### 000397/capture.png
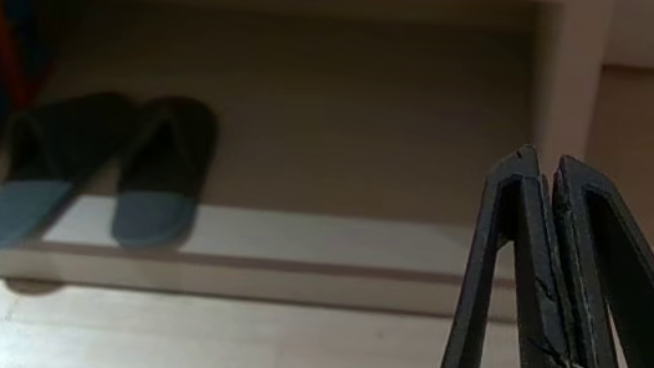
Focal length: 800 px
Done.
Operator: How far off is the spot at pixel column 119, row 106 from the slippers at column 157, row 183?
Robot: Approximately 163 millimetres.
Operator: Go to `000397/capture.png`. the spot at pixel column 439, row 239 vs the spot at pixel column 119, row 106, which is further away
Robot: The spot at pixel column 119, row 106.
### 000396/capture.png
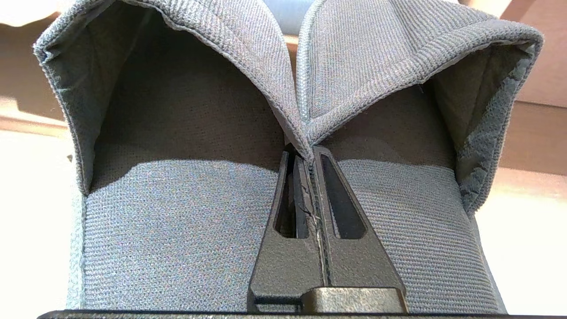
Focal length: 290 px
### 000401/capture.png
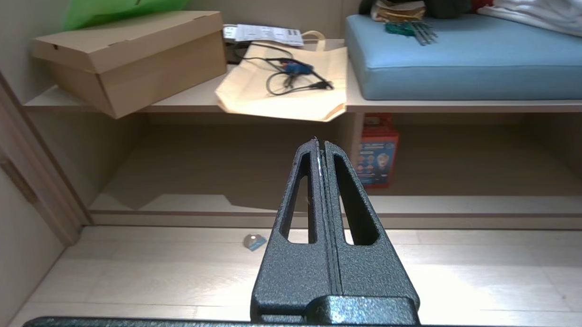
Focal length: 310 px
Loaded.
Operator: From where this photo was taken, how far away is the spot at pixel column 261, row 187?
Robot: Approximately 999 millimetres.
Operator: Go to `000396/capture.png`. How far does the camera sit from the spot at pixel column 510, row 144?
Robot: Approximately 1049 millimetres.
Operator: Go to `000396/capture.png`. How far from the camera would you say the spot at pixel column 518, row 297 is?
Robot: Approximately 729 millimetres.
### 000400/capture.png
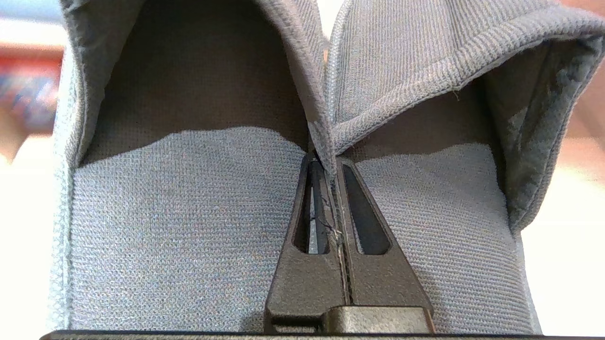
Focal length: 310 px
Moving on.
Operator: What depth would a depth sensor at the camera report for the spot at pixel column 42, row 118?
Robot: Approximately 701 millimetres.
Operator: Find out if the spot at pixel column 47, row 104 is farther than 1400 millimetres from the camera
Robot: No.
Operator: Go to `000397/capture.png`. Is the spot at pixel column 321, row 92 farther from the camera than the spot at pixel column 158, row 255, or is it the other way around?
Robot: The spot at pixel column 321, row 92.
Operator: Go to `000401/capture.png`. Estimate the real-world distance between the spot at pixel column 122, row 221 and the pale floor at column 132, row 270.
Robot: Approximately 174 millimetres.
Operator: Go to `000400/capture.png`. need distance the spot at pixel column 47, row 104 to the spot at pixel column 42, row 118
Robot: Approximately 56 millimetres.
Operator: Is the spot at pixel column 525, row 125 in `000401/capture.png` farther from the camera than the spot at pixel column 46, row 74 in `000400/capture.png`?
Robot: Yes.
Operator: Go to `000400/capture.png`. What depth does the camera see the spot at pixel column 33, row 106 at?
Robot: Approximately 669 millimetres.
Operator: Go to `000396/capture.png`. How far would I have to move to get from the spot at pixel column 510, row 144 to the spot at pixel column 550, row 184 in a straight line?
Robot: Approximately 178 millimetres.
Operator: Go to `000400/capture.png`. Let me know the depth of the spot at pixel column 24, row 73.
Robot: Approximately 602 millimetres.
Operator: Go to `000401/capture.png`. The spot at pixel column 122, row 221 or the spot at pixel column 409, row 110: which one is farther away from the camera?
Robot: The spot at pixel column 122, row 221.
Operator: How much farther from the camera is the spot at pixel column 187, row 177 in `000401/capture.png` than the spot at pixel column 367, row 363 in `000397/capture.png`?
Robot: 175 millimetres.
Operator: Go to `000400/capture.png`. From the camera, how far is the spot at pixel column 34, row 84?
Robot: Approximately 624 millimetres.
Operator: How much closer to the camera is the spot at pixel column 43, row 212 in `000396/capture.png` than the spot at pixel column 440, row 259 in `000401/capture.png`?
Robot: 126 millimetres.
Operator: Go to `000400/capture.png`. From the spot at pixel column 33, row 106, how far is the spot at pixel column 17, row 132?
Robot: Approximately 67 millimetres.
